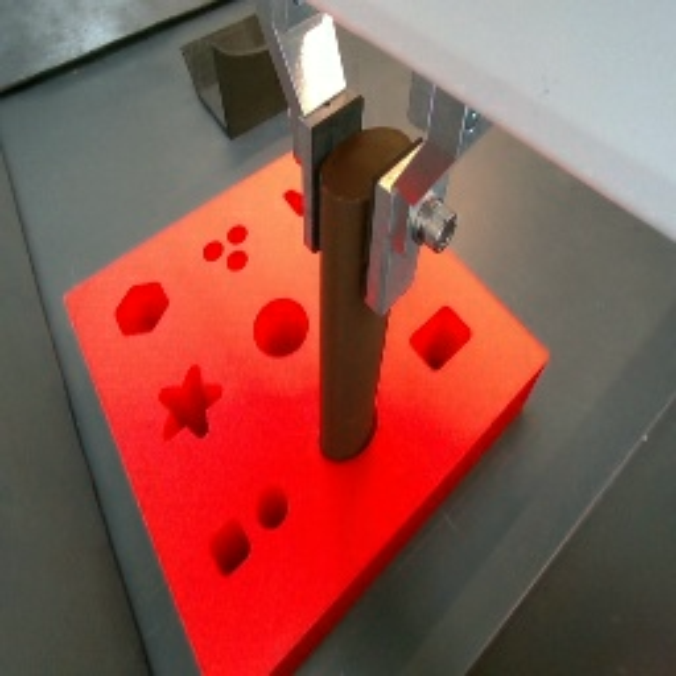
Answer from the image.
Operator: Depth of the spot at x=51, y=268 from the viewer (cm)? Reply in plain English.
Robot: The estimated depth of the spot at x=51, y=268 from the camera is 36.5 centimetres.
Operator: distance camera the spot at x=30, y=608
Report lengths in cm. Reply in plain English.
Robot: The spot at x=30, y=608 is at a depth of 20.3 centimetres.
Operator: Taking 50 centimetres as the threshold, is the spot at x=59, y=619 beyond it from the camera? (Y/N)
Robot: N
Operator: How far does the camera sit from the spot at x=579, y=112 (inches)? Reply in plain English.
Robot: The range from the camera to the spot at x=579, y=112 is 2.5 inches.
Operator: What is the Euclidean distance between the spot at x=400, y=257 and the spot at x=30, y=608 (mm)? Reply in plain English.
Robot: Going straight from the spot at x=400, y=257 to the spot at x=30, y=608 covers 221 millimetres.
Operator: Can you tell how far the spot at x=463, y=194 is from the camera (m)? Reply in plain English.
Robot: In camera coordinates, the spot at x=463, y=194 has a depth of 0.395 metres.
